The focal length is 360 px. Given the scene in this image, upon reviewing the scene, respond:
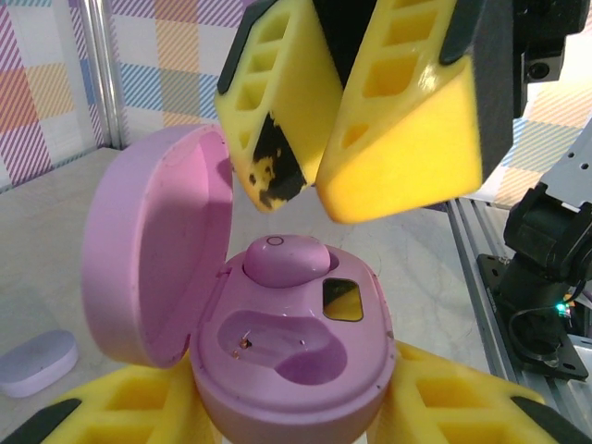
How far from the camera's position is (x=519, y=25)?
103 millimetres

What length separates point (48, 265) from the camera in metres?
0.432

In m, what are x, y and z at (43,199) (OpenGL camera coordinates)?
(-0.388, 0.037, -0.564)

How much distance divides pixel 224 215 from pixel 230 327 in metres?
0.038

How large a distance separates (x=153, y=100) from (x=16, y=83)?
9.62 inches

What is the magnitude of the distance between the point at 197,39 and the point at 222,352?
0.753 metres

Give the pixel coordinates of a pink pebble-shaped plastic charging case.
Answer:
[296, 394]

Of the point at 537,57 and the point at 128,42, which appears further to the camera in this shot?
the point at 128,42

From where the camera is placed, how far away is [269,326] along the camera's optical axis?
0.073 m

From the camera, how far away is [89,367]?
1.054 feet

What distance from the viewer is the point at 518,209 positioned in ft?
1.255

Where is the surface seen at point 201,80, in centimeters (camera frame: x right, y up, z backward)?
(-18.1, 28.7, -73.1)

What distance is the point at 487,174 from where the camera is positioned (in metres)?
0.086

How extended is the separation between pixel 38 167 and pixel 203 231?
71.7cm

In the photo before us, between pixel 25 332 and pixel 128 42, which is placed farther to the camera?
pixel 128 42

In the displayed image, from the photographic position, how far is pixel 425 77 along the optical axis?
2.69 inches

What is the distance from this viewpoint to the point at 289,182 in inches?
4.08
